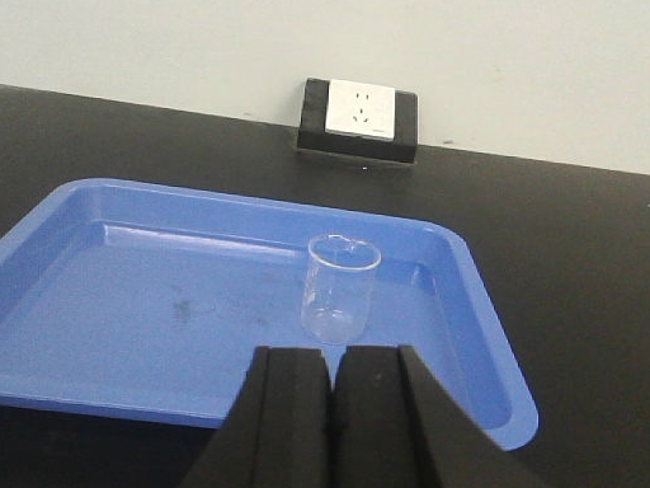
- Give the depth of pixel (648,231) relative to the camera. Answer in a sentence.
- The picture puts pixel (648,231) at a depth of 26.7 in.
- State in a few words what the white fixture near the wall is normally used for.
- Plugging in electrical devices
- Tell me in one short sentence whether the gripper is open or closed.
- The gripper looks closed, or very nearly so.
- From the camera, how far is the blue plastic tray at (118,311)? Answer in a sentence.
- The distance between the lens and the blue plastic tray at (118,311) is 16.3 in.
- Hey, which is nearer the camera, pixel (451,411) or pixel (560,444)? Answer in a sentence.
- Checking pixel (451,411) against pixel (560,444), the one with less depth is pixel (451,411).
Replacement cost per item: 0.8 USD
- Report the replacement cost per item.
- 0.8 USD
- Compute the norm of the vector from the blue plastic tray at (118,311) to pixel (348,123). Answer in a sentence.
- The straight-line distance between the blue plastic tray at (118,311) and pixel (348,123) is 16.8 in.
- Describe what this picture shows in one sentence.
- A clear glass beaker stands in a shallow blue tray on a dark surface, with a white power socket behind it and dark gripper fingers in the foreground.
